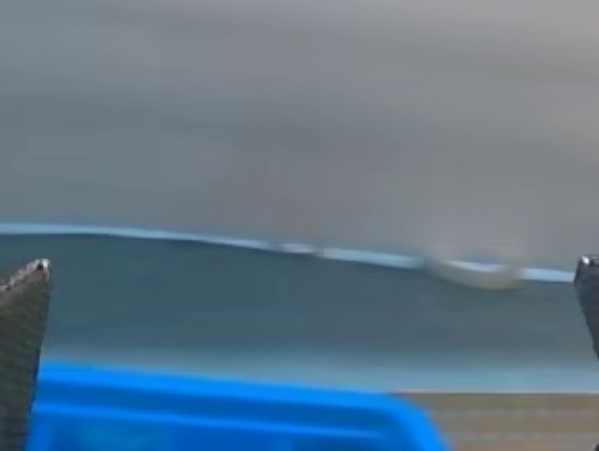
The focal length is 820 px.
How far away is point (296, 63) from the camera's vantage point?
658 millimetres

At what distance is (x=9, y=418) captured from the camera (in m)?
0.087

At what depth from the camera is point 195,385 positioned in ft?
1.175

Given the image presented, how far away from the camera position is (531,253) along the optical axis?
0.766 m

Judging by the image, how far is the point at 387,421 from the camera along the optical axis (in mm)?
369

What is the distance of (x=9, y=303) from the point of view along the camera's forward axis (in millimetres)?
89

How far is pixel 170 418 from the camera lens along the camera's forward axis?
0.350m
